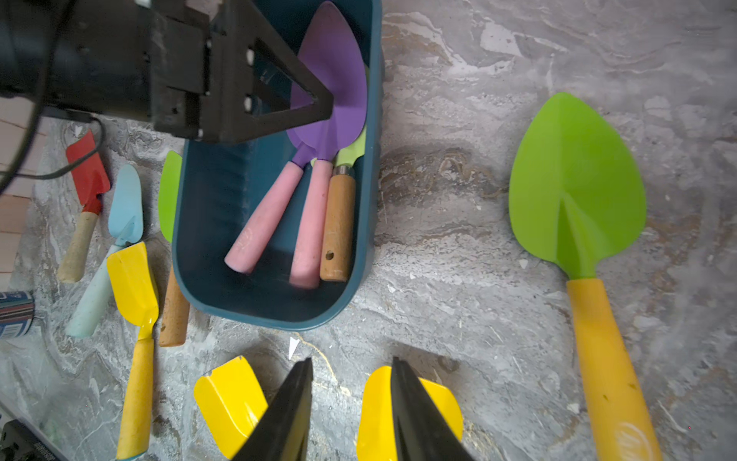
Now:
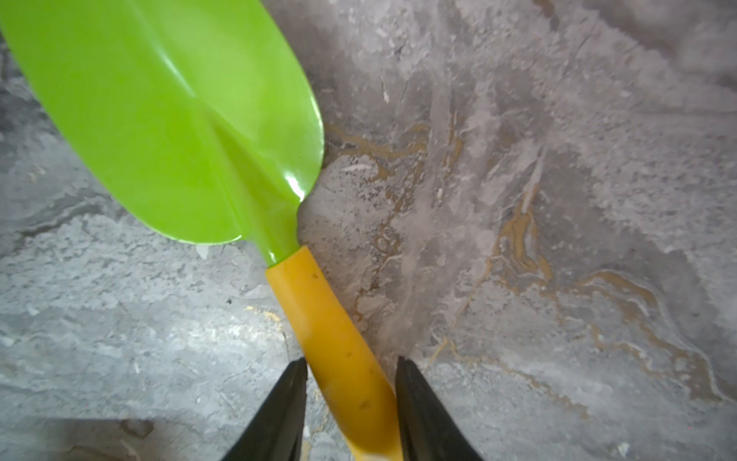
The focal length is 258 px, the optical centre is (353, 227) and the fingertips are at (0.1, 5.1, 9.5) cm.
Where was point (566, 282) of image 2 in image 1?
out of view
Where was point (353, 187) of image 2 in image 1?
[638, 244]
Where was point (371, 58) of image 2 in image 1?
[657, 177]
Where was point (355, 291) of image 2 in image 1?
[632, 310]
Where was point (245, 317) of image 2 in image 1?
[543, 309]
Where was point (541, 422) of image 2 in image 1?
out of view
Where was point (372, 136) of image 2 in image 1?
[655, 217]
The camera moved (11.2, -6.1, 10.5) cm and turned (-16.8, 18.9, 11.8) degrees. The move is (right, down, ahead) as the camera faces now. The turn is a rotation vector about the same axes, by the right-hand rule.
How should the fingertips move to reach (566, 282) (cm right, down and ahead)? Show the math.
Match in image 1: out of view, so can't triangulate
Estimated depth ≈ 10.3 cm
Right of the camera = (x - centre x) × depth / focal length = (566 - 353) × 10.3 / 258 = 8.5 cm
Down from the camera = (y - centre y) × depth / focal length = (282 - 227) × 10.3 / 258 = 2.2 cm
From the fingertips = (right, down, depth) - fingertips = (8.5, 2.2, 10.3) - (0.1, 5.1, 9.5) = (8.4, -2.9, 0.8) cm
Would the fingertips close on that exact spot? no
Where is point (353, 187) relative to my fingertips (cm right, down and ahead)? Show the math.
Match in image 1: (638, 244)
Lens distortion: small
Corrected for the turn = (638, 244) rotated by (16.8, -18.9, -11.8) degrees = (495, 132)
Disparity in x = 495 - 353 = 142 px
Pixels from centre = 495 - 353 = 142 px
Depth = (focal length × move right - pixels from centre × move ahead) / disparity = (258 × 11.2 - 142 × 10.5) / 142 = (2889.6 - 1491) / 142 = 1398.6 / 142 = 9.8 cm
Right of the camera = (x - centre x) × depth / focal length = (353 - 353) × 9.8 / 258 = 0.0 cm
Down from the camera = (y - centre y) × depth / focal length = (187 - 227) × 9.8 / 258 = -1.5 cm
From the fingertips = (right, down, depth) - fingertips = (0.0, -1.5, 9.8) - (0.1, 5.1, 9.5) = (-0.1, -6.6, 0.3) cm
Would the fingertips close on that exact spot? no
